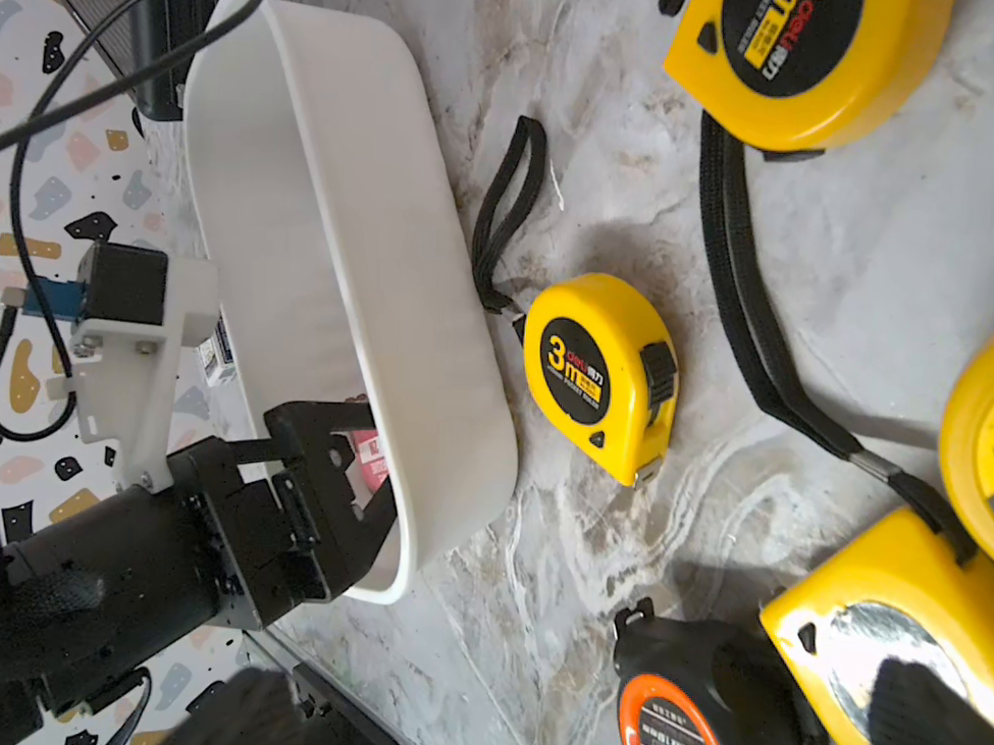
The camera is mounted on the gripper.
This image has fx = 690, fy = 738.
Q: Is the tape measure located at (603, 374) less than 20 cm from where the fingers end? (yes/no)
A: yes
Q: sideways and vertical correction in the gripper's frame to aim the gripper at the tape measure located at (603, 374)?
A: right by 0.4 cm, then down by 2.4 cm
